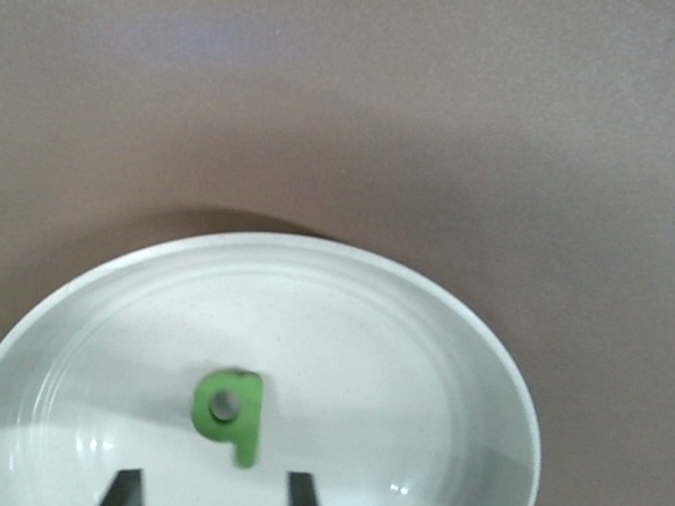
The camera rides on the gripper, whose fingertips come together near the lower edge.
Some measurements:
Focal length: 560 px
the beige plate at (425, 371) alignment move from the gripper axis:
right by 69 millimetres, then up by 32 millimetres
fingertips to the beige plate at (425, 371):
82 millimetres
